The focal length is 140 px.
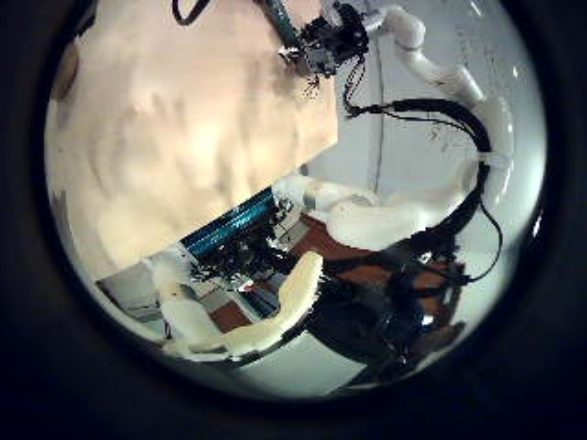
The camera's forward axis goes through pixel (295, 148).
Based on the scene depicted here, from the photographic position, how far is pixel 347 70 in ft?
3.13

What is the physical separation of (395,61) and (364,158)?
807 millimetres

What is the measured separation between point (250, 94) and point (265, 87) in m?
0.05

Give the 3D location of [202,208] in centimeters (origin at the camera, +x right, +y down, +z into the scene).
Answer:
(-20.4, 13.1, 25.5)

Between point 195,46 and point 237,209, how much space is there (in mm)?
435

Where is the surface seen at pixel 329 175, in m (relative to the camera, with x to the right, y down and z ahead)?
(0.361, 0.283, 1.449)

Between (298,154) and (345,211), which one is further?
(298,154)

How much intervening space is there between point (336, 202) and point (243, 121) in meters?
0.31

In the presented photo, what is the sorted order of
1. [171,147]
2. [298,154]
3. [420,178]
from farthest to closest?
[420,178] > [298,154] > [171,147]

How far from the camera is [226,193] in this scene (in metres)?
0.30

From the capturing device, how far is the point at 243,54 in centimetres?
27.5

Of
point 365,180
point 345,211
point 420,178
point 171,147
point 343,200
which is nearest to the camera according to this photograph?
point 171,147

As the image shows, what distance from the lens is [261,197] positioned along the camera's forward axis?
440 mm

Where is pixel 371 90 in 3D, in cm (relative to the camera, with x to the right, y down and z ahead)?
(55.6, -42.4, 89.4)

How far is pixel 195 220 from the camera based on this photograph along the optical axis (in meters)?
0.24

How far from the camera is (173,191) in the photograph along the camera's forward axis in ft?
0.68

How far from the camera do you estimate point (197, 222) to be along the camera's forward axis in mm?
245

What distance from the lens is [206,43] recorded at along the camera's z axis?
207 mm

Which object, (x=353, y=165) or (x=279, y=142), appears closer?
(x=279, y=142)

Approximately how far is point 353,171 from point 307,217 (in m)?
0.87

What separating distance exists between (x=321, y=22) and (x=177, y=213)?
526 mm

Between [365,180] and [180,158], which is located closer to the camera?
[180,158]

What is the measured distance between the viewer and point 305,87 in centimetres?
45.8
